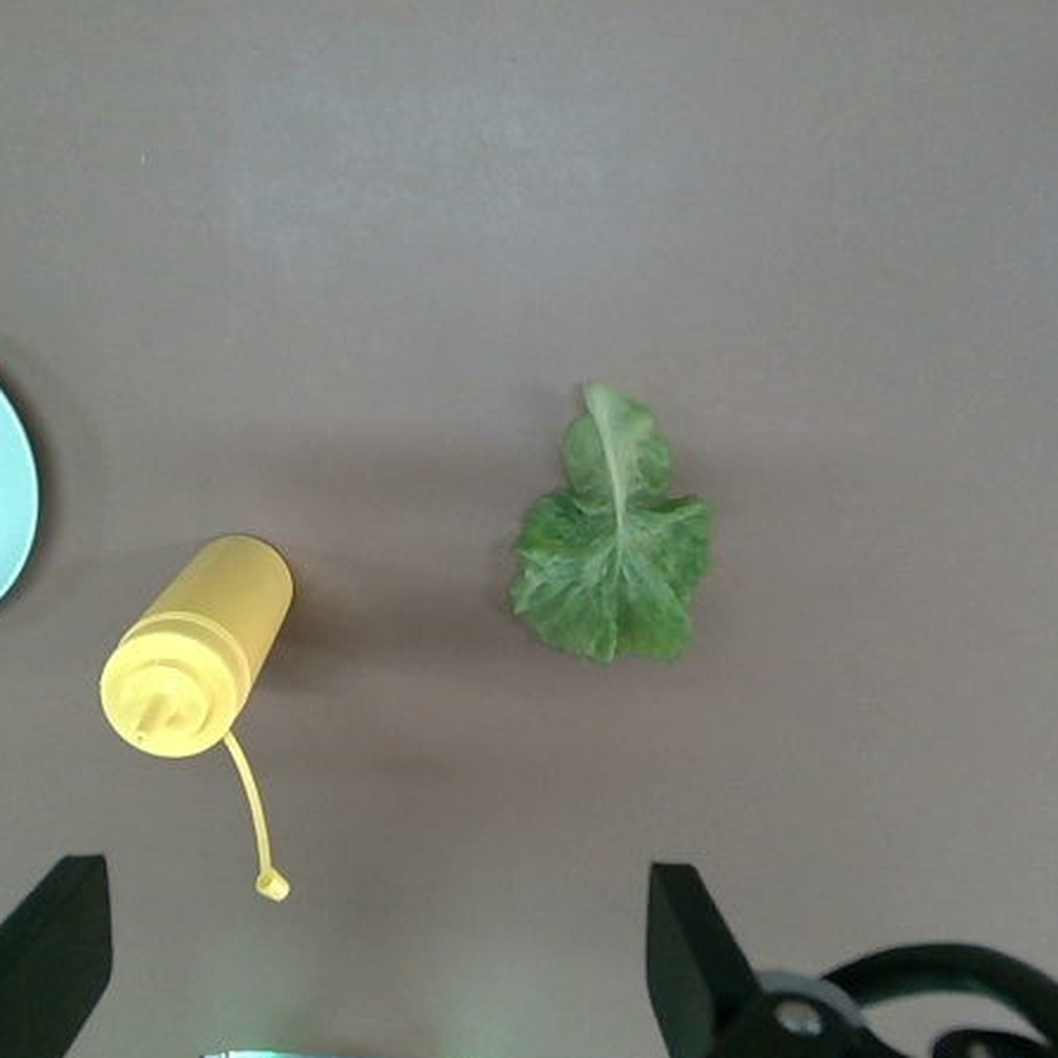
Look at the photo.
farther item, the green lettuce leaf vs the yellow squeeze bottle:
the green lettuce leaf
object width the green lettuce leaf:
4.3 in
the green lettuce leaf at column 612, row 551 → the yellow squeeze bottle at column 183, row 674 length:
10.2 in
